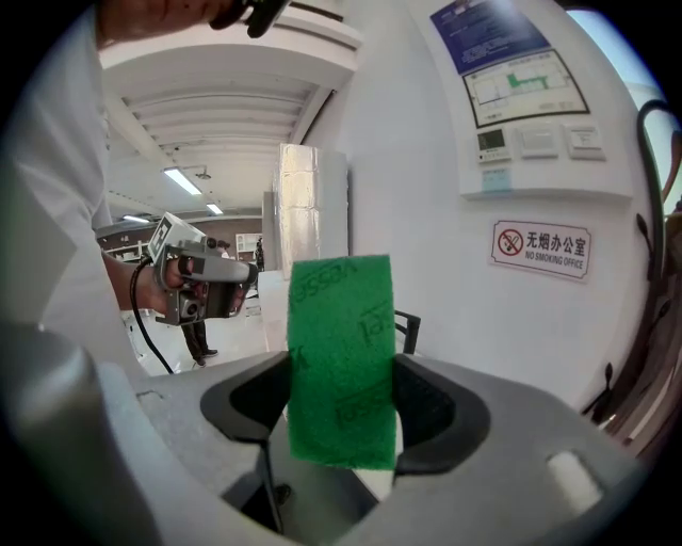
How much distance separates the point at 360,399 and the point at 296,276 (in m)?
0.099

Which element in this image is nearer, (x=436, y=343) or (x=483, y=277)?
(x=483, y=277)

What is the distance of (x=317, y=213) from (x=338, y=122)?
31.69 inches

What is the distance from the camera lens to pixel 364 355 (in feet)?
0.331

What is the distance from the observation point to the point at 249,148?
5.963 feet

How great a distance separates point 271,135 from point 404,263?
2.378m

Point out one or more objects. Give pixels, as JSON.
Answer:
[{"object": "red no-smoking sign", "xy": [541, 246]}]

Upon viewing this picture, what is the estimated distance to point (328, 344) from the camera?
0.104 metres

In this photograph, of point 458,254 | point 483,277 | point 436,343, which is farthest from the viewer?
point 436,343

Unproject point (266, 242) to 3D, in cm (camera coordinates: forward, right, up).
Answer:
(114.6, -57.8, 22.8)

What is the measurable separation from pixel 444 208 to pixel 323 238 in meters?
0.572

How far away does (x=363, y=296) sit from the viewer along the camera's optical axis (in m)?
0.109

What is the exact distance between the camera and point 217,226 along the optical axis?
12.500 ft

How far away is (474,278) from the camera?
0.385 m

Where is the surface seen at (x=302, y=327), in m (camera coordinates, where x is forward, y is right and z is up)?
(0.108, -0.029, -0.039)

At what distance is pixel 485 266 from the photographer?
0.356 metres

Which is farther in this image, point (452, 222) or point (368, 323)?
point (452, 222)

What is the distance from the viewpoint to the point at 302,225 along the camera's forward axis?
762 millimetres
